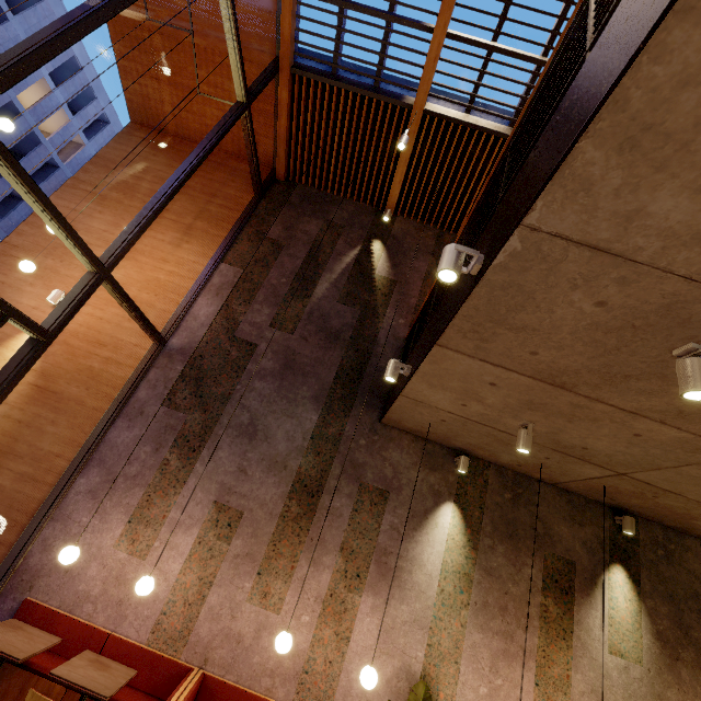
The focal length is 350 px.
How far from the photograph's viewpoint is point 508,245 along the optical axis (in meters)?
2.10

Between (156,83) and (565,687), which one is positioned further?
(156,83)

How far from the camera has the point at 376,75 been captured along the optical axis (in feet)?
21.7

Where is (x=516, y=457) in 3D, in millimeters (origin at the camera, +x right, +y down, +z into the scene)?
(2480, 1596, 5238)

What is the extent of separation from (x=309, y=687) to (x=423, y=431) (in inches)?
143

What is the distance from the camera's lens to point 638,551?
5.52 metres

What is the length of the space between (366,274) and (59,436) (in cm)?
596

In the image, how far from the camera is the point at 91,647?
434 centimetres

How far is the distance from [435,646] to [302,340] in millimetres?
5006

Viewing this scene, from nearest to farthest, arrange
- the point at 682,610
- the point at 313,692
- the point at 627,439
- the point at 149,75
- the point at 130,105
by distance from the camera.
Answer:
the point at 627,439 → the point at 313,692 → the point at 682,610 → the point at 149,75 → the point at 130,105

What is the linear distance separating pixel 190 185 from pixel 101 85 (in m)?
31.4

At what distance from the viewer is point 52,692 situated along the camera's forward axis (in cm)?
384

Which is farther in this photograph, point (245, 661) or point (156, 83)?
point (156, 83)

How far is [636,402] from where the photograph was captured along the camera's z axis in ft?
9.95

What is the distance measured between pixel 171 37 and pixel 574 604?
12420mm

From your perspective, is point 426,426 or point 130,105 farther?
point 130,105

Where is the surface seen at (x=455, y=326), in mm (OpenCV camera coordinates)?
(885, -199, 2965)

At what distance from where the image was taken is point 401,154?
7168mm

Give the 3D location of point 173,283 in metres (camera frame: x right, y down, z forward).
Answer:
(-3.43, -1.30, 6.79)

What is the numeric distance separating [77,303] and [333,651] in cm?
546

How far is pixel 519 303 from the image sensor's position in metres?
2.48

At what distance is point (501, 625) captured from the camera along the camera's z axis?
4922 mm

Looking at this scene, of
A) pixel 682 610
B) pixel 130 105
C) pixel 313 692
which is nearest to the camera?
pixel 313 692
